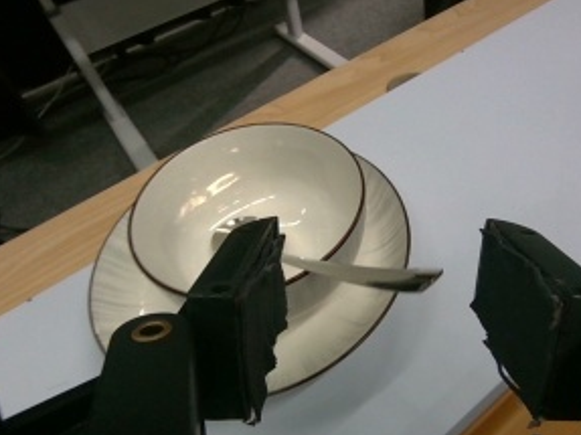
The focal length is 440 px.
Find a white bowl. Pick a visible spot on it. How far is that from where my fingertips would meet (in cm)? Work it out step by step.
Where the fingertips would meet: at (380, 264), depth: about 11.2 cm
White bowl: at (264, 170), depth: about 25.1 cm
Forward = object depth - fingertip depth = 25.1 - 11.2 = 13.9 cm
Right of the fingertips: about -5.3 cm
Down from the fingertips: about -4.5 cm
Total distance = sqrt(forward^2 + right^2 + down^2) = sqrt(13.9^2 + (-5.3)^2 + (-4.5)^2) = 15.5 cm
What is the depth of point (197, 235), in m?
0.240
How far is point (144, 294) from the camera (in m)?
0.249
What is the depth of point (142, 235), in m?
0.207
